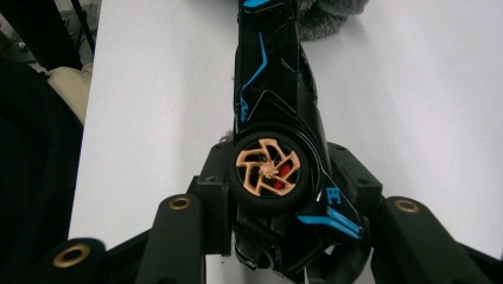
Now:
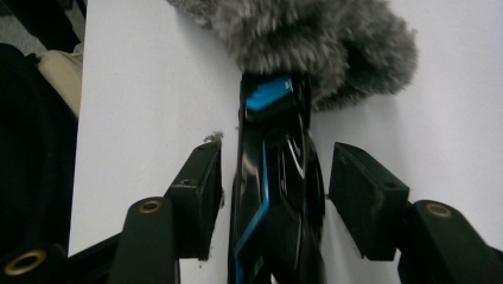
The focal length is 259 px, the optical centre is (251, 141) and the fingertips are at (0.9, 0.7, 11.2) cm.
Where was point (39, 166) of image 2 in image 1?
[43, 163]
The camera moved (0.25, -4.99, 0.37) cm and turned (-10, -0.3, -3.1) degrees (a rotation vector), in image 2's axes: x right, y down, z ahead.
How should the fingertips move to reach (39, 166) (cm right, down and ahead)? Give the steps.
Same point in image 1: (43, 163)
Lens distortion: small
Without the rotation = (43, 163) rotated by (10, 0.3, 3.1) degrees = (45, 106)
Disparity in y = 106 - 166 = -60 px
Pixels from centre = 106 - 141 = -35 px
Depth = (focal length * move down - pixels from centre * move ahead) / disparity = (259 * (-4.99) - (-35) * 0.37) / (-60) = (-1292.41 - (-12.95)) / (-60) = -1279.46 / (-60) = 21.3 cm
Right of the camera ~ -17.6 cm
Down from the camera ~ 2.0 cm
Offset = (right, down, depth) - fingertips = (-17.6, 2.0, 21.3) - (0.9, 0.7, 11.2) = (-18.5, 1.3, 10.1) cm
Between the fingers? no
